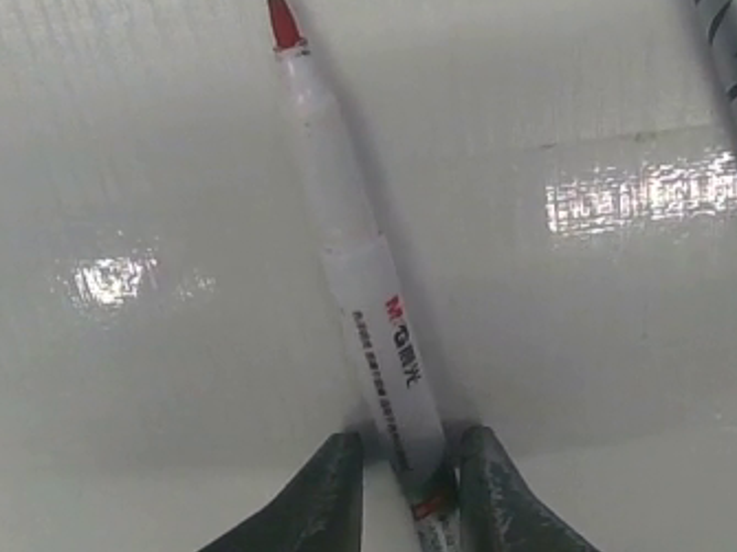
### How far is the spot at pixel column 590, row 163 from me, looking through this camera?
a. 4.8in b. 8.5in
a

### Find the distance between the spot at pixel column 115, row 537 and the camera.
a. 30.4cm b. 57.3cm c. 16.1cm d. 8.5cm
c

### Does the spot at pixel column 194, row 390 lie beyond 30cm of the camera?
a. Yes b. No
b

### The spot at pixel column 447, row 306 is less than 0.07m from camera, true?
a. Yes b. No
b

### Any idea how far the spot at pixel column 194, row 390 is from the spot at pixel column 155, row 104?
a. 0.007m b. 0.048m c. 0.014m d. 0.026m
b

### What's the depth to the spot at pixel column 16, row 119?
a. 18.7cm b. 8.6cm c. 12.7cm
c

